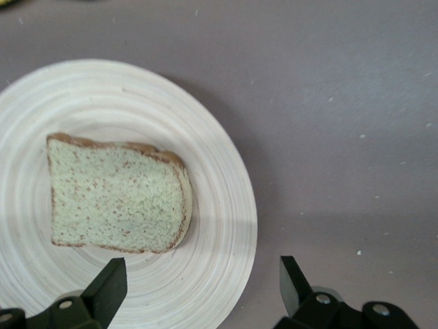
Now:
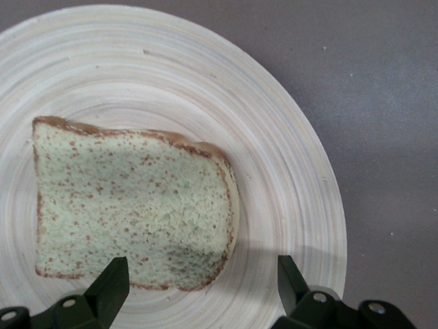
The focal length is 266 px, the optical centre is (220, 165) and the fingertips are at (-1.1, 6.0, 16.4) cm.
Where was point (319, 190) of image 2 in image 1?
[240, 185]
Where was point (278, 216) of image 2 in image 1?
[217, 201]
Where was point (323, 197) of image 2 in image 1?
[242, 189]
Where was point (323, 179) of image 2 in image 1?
[241, 178]
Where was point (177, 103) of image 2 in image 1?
[147, 124]
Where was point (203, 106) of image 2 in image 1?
[164, 126]
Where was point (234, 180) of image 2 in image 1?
[186, 177]
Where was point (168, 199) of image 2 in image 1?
[142, 191]
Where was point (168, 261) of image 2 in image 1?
[143, 233]
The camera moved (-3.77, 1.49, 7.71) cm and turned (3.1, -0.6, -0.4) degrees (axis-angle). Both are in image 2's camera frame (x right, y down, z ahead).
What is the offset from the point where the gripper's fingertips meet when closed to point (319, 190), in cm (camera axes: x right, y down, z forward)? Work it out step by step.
Match in image 1: (240, 185)
Lens distortion: small
Without the rotation = (240, 185) rotated by (-3.1, 0.6, 0.4) degrees = (243, 200)
Shift in x = 243 - 319 = -76 px
Pixels from centre = 243 - 220 = 23 px
Depth = (focal length * move right - pixels from centre * move ahead) / shift = (266 * (-3.77) - 23 * 7.71) / (-76) = (-1002.82 - 177.33) / (-76) = -1180.15 / (-76) = 15.5 cm
Right of the camera = (x - centre x) * depth / focal length = (319 - 220) * 15.5 / 266 = 5.8 cm
Down from the camera = (y - centre y) * depth / focal length = (190 - 165) * 15.5 / 266 = 1.5 cm
From the fingertips = (right, down, depth) - fingertips = (5.8, 1.5, 15.5) - (-1.1, 6.0, 16.4) = (6.9, -4.5, -0.9) cm
Between the fingers? no
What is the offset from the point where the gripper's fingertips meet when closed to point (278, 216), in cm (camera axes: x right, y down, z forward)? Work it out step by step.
Match in image 1: (217, 201)
Lens distortion: small
Without the rotation = (217, 201) rotated by (-3.1, 0.6, 0.4) degrees = (219, 216)
Shift in x = 219 - 278 = -59 px
Pixels from centre = 219 - 220 = -1 px
Depth = (focal length * move right - pixels from centre * move ahead) / shift = (266 * (-3.77) - (-1) * 7.71) / (-59) = (-1002.82 - (-7.71)) / (-59) = -995.11 / (-59) = 16.9 cm
Right of the camera = (x - centre x) * depth / focal length = (278 - 220) * 16.9 / 266 = 3.7 cm
Down from the camera = (y - centre y) * depth / focal length = (216 - 165) * 16.9 / 266 = 3.2 cm
From the fingertips = (right, down, depth) - fingertips = (3.7, 3.2, 16.9) - (-1.1, 6.0, 16.4) = (4.8, -2.8, 0.5) cm
Between the fingers? no
